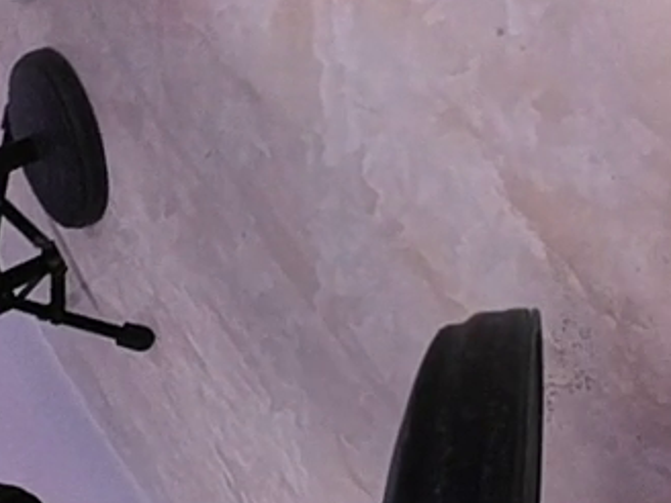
[request] distance from camera to the surface at (647,360)? Answer in a sentence.
[reply] I'd say 18.5 cm.
[request] Between the surface at (271,391) and the surface at (588,52), what's closest to the camera? Answer in a sentence.
[reply] The surface at (588,52) is closer to the camera.
[request] the depth at the surface at (138,180)? Tell me briefly.
[reply] Maybe 36.9 cm.
[request] Next: the surface at (381,197) or the surface at (500,203), which is closer to the camera? Tell me briefly.
[reply] Going with the surface at (500,203).
[request] Tell me the distance from the viewpoint to the surface at (299,395). Tell me briefly.
[reply] Looks like 33.0 cm.
[request] What is the Euclidean distance between the surface at (500,203) and the surface at (647,360)? Tell me briefly.
[reply] 6.1 cm
[request] I'd like to know the distance between the surface at (138,180) and the surface at (381,197). Tell me briefly.
[reply] Looks like 17.7 cm.
